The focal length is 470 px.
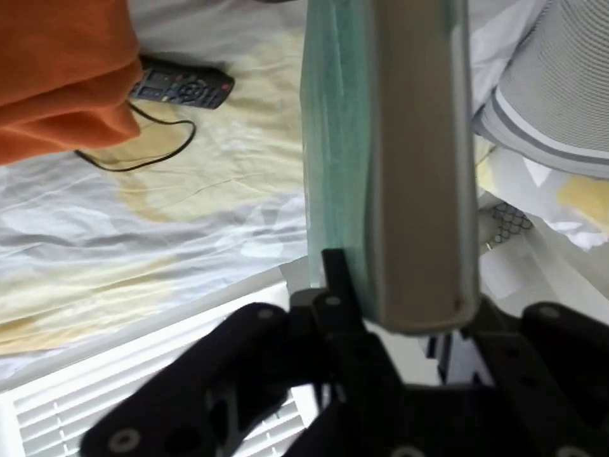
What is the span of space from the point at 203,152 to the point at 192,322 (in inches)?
27.51

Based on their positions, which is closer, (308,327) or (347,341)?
(347,341)

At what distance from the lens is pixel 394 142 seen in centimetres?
10.8

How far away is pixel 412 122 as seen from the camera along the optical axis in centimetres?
10.7

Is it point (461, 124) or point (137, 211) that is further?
point (137, 211)

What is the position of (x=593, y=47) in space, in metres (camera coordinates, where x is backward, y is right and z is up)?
(-0.595, 0.358, 0.225)

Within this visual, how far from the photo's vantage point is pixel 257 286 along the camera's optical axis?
1.202m

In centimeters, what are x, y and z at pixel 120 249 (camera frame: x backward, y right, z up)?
(-69.9, -28.2, -3.2)

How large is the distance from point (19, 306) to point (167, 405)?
0.752m

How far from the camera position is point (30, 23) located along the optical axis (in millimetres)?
277

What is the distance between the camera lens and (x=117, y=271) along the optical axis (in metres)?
0.754

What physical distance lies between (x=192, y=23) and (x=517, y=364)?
1.360ft

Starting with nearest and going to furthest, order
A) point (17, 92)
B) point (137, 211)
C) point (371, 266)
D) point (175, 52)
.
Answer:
point (371, 266) < point (17, 92) < point (175, 52) < point (137, 211)

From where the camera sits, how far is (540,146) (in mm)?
781

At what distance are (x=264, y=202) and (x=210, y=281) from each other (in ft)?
0.794

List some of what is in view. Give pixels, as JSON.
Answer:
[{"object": "book", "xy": [335, 140]}]

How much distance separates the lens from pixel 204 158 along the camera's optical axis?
2.025 ft

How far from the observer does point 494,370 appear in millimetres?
93
